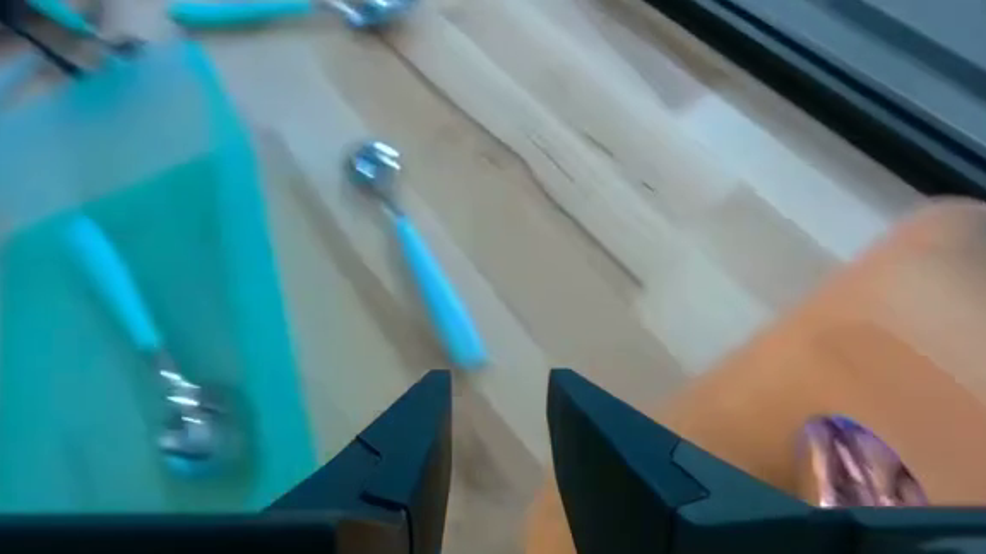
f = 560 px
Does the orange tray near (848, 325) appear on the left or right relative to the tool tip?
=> right
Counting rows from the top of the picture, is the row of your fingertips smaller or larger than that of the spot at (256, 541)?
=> smaller
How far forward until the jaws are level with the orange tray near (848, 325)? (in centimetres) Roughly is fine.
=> 12 centimetres
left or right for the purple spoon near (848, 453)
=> right
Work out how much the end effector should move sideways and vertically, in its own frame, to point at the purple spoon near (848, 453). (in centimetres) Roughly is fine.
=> 12 centimetres to the right, 6 centimetres down
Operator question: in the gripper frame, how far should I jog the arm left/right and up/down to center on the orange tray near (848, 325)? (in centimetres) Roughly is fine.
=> 15 centimetres to the right, 3 centimetres down
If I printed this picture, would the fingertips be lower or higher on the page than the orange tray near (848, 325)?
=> lower
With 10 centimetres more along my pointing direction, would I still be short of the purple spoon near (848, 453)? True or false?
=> false
